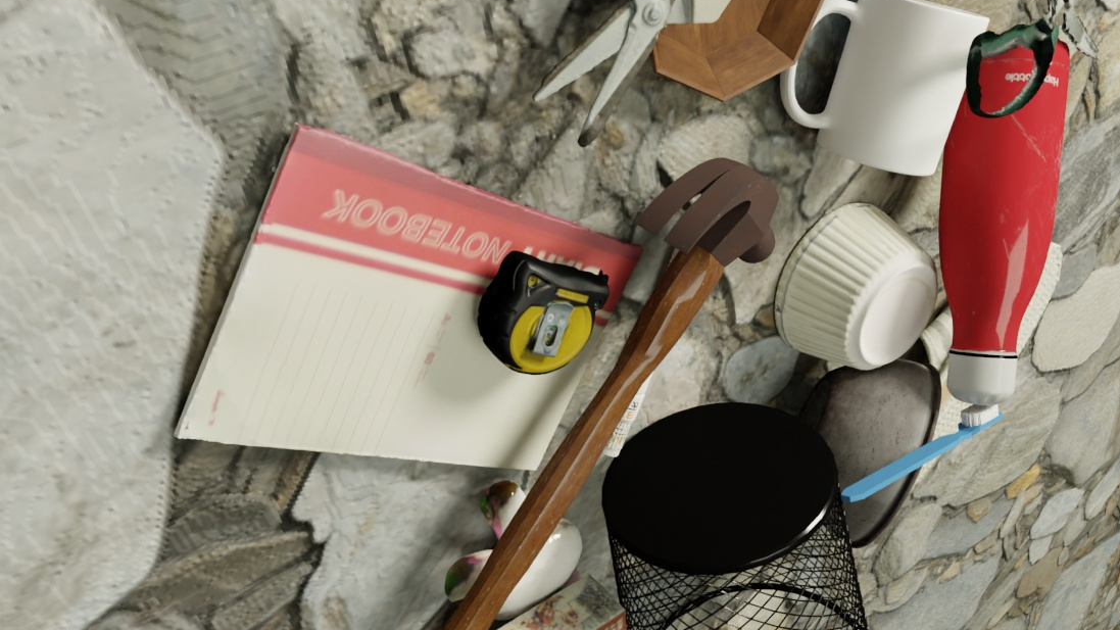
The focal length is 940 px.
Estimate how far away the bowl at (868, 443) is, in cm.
68.4
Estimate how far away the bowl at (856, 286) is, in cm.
64.6
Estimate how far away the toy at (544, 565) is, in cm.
58.3
